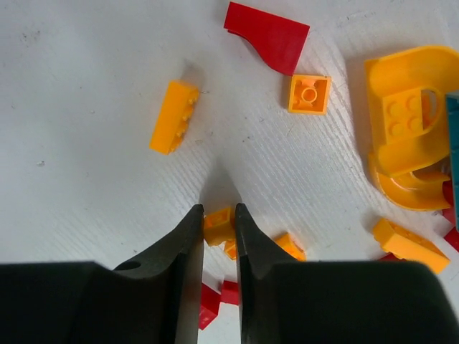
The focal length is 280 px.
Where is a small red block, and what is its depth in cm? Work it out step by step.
Location: (230, 290)
Edges: (229, 303), (231, 281)
Apparent size = √((231 − 229)² + (303 − 281)²) = 22 px
Actual size ≈ 1.2 cm
Depth = focal length × actual size ÷ apparent size = 280 × 1.2 ÷ 22 = 15.3 cm
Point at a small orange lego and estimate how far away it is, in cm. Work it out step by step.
Location: (310, 89)
Edges: (290, 93), (328, 96)
Apparent size = √((328 − 290)² + (96 − 93)²) = 38 px
Actual size ≈ 1.6 cm
Depth = focal length × actual size ÷ apparent size = 280 × 1.6 ÷ 38 = 11.8 cm
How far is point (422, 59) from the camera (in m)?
0.103
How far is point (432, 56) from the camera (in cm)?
10.2
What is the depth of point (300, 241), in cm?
15.5
